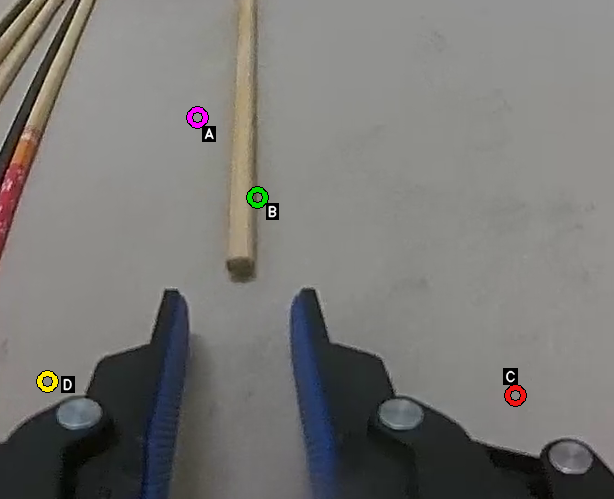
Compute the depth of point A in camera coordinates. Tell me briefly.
Maybe 18.1 centimeters.
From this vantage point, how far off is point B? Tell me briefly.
Roughly 15.9 centimeters from the viewpoint.
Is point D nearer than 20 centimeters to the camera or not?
Yep.
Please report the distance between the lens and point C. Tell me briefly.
Looks like 11.9 centimeters.
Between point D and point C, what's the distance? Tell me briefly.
My estimate is 11.1 centimeters.
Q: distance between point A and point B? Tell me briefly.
Around 4.3 centimeters, point to point.
